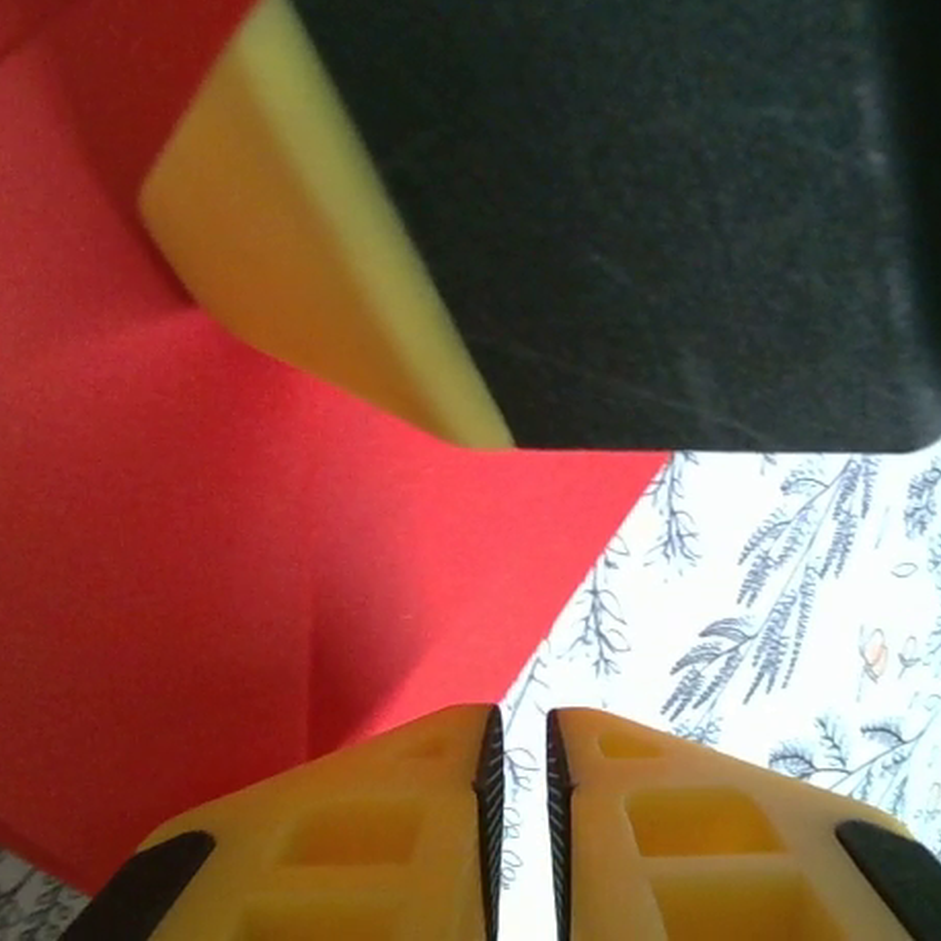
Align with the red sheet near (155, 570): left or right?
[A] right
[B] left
B
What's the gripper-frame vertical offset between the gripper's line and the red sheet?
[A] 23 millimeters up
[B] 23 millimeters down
A
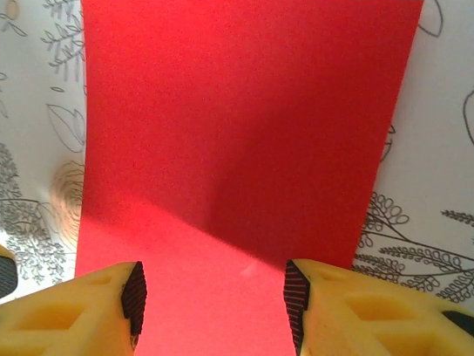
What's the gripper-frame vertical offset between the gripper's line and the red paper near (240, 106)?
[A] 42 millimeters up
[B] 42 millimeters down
A
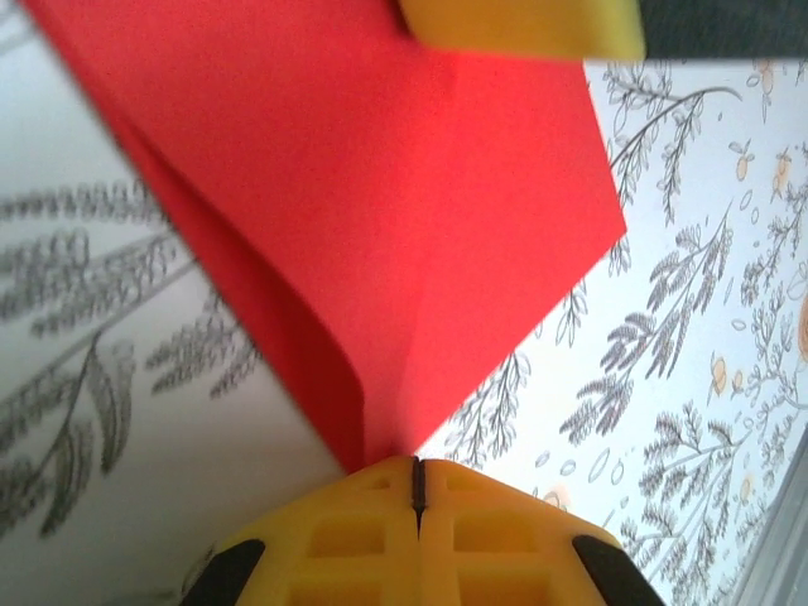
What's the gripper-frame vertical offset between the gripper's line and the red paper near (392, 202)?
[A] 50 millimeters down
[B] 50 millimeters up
B
